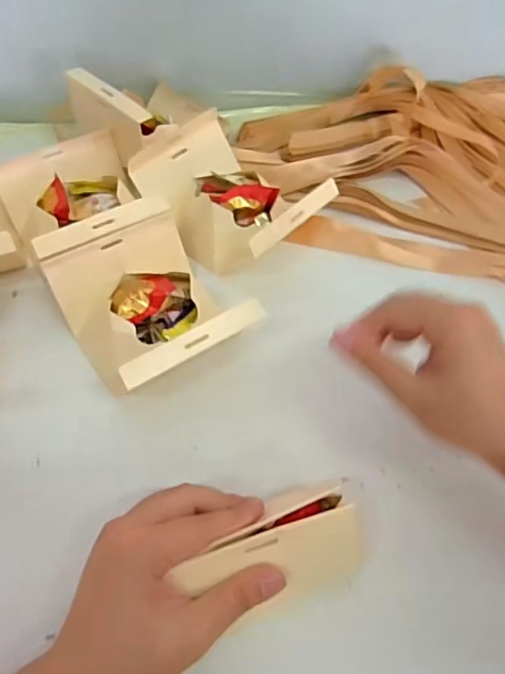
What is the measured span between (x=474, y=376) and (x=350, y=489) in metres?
0.143

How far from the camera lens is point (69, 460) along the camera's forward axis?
0.441 m

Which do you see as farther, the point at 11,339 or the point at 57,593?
the point at 11,339

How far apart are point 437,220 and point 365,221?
8.4 centimetres

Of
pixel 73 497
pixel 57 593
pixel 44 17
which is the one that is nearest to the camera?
pixel 57 593

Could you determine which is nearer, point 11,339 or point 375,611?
point 375,611

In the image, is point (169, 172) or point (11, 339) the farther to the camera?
point (169, 172)

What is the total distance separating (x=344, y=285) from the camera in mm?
559

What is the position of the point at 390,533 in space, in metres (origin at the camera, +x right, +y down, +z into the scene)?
(0.105, 0.149, 0.417)

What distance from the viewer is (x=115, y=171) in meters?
0.594

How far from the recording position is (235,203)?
0.535 m

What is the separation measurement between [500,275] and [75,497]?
463 millimetres

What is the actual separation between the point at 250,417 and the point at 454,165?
40.4 centimetres

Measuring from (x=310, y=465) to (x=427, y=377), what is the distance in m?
0.131

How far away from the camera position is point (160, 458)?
1.460 ft

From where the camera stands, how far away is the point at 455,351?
1.126 ft

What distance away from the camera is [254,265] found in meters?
0.557

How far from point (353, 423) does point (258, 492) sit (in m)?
0.101

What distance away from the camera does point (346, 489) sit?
42.9 cm

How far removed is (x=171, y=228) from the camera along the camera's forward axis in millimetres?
517

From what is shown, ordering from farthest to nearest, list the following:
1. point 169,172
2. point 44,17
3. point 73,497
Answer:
point 44,17, point 169,172, point 73,497

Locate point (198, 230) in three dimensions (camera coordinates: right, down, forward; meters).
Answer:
(-0.055, -0.109, 0.566)

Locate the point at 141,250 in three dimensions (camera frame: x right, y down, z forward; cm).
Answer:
(-10.2, -8.0, 50.8)
